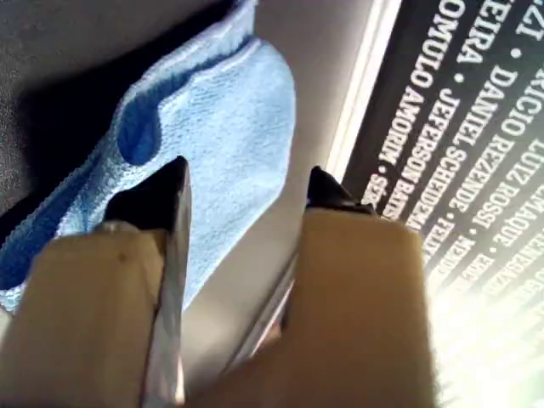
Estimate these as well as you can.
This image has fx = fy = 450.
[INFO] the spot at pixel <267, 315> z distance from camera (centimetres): 75.7
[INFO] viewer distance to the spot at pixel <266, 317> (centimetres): 75.6
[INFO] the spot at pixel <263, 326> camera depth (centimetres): 75.0
